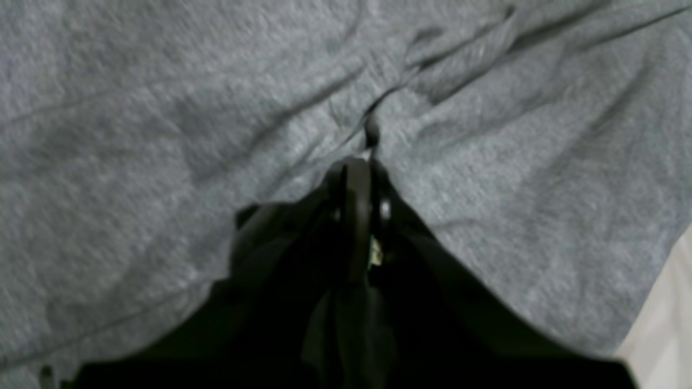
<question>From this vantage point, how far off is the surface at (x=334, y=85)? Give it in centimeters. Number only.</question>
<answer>13.9</answer>
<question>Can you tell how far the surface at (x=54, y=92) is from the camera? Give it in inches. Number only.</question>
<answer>4.5</answer>
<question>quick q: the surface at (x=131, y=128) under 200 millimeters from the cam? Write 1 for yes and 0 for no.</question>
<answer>1</answer>
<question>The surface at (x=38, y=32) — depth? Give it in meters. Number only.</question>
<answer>0.114</answer>
